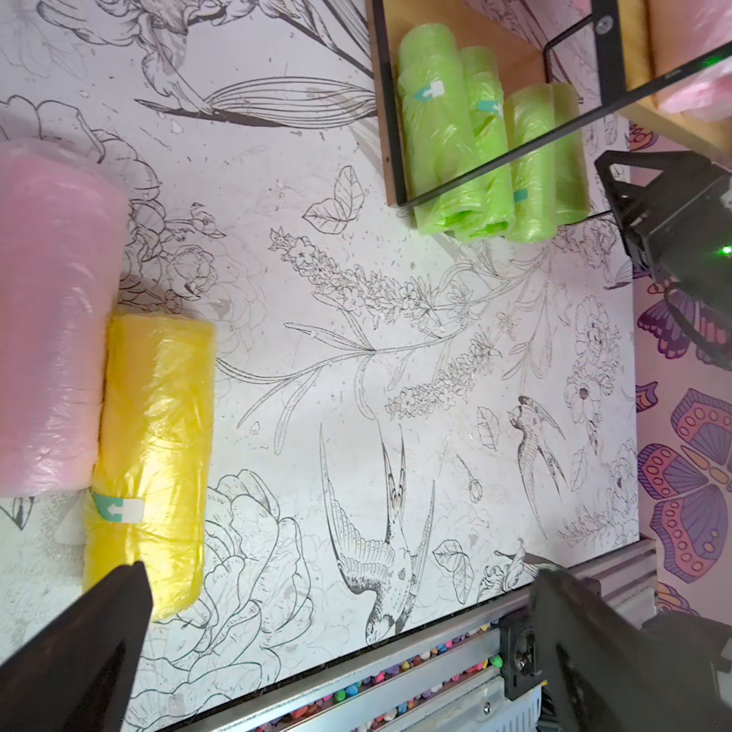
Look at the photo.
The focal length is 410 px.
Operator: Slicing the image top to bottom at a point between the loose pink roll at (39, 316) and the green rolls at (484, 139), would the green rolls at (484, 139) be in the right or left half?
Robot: Right
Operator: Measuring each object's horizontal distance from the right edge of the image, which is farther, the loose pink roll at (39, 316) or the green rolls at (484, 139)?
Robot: The loose pink roll
